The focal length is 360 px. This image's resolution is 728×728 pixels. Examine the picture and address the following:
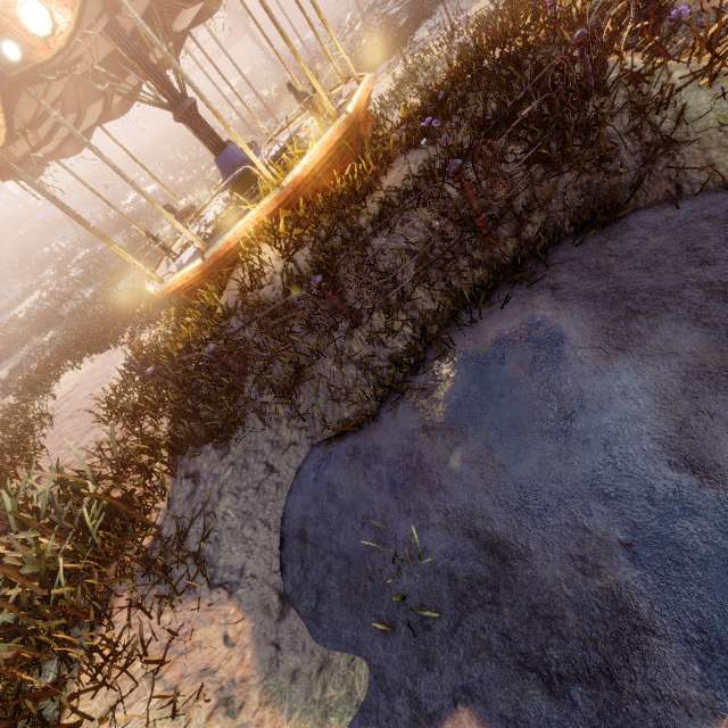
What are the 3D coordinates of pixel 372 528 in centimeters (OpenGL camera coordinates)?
(8, -163, -360)

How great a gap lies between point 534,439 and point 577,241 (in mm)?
2497

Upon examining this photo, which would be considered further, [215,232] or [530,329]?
[215,232]

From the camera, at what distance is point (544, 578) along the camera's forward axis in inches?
101

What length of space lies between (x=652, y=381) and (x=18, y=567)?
735 centimetres

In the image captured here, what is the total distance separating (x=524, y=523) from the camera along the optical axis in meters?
2.83

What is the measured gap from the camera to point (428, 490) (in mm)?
3482

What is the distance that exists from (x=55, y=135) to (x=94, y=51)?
2.11m

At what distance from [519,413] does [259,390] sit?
348cm

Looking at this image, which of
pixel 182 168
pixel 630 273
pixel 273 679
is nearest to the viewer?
pixel 273 679

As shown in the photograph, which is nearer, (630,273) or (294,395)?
(630,273)

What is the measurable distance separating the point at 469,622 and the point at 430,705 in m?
0.58

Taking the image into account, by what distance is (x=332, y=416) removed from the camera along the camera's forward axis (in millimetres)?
4781

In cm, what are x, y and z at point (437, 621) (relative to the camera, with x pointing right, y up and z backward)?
(56, -198, -280)

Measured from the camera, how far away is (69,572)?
4695mm

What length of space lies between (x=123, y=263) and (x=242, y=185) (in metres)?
14.5

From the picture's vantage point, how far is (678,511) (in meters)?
2.35

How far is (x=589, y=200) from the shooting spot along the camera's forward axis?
153 inches

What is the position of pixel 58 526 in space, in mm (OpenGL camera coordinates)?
(-4067, -2159, -4848)

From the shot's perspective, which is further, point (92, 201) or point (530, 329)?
point (92, 201)

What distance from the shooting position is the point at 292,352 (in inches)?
208

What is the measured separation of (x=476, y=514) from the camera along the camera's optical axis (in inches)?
122

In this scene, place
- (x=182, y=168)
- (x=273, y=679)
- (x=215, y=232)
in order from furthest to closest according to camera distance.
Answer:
(x=182, y=168) > (x=215, y=232) > (x=273, y=679)
